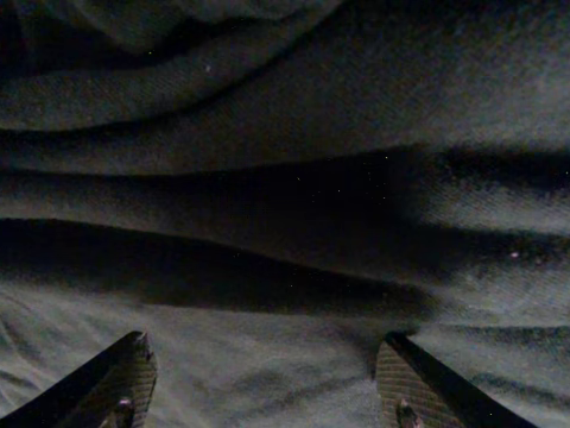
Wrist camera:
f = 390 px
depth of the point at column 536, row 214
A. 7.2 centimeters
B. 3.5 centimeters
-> A
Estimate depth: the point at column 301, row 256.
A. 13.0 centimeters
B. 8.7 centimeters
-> B
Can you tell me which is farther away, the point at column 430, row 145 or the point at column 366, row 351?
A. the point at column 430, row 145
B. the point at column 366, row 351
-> B
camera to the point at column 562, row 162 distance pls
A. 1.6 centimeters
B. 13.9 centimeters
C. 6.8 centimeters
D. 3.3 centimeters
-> C
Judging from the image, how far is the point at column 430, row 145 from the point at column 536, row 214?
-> 2.3 centimeters
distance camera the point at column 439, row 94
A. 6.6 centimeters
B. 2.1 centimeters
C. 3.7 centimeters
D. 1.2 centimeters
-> A
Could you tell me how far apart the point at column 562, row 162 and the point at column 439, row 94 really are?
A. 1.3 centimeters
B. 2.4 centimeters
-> B
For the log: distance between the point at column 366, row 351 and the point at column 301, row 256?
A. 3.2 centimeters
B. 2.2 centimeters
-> A
